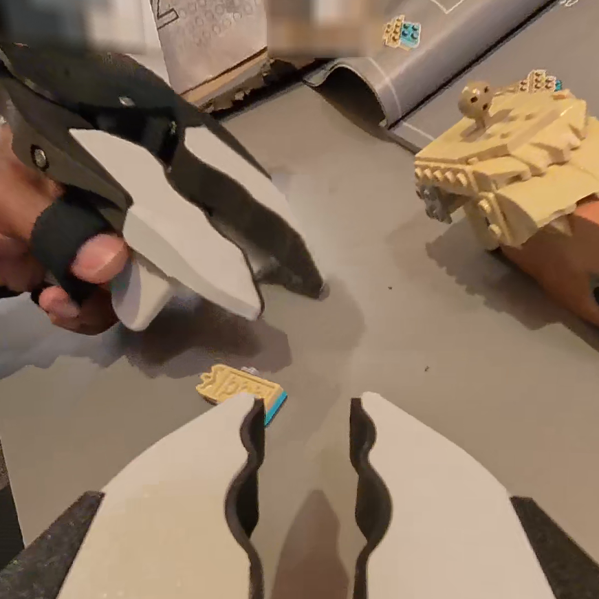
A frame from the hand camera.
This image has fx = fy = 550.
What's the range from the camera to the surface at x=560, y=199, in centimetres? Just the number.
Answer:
15.6
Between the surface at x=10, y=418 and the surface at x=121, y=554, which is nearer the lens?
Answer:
surface at x=121, y=554
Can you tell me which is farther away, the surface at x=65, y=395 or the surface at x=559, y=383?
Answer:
surface at x=65, y=395
